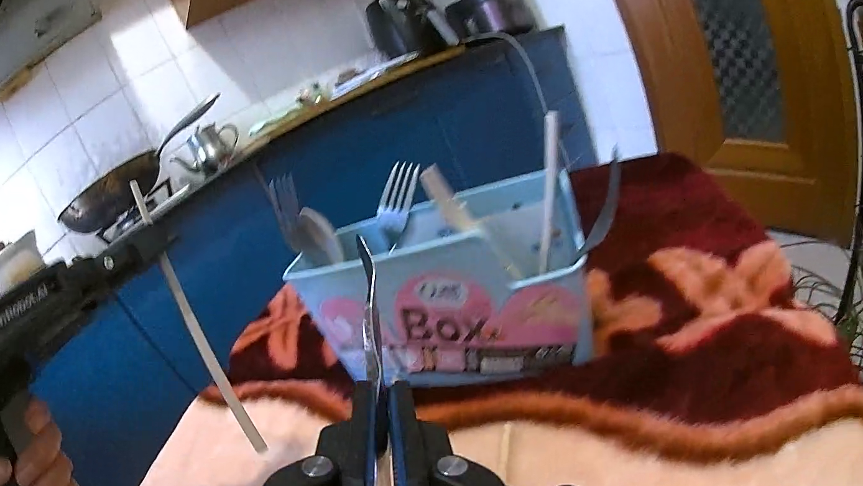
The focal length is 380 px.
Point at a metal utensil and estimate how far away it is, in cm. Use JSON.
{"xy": [399, 190], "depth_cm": 26.2}
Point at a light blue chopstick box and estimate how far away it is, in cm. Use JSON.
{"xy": [457, 322], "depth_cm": 22.2}
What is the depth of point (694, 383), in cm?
15.3
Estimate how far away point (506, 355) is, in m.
0.226
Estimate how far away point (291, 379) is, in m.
0.364
